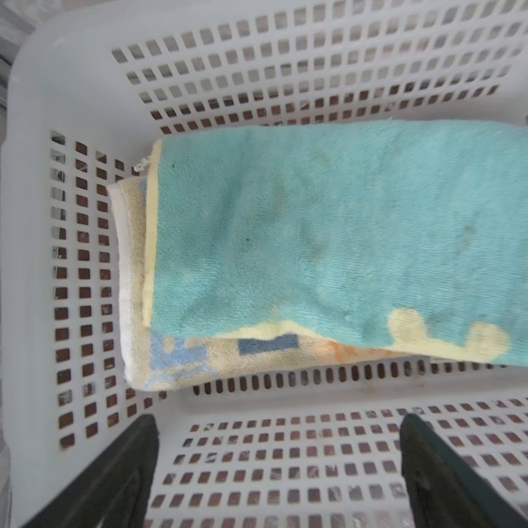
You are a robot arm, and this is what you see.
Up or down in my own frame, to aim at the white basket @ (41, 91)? up
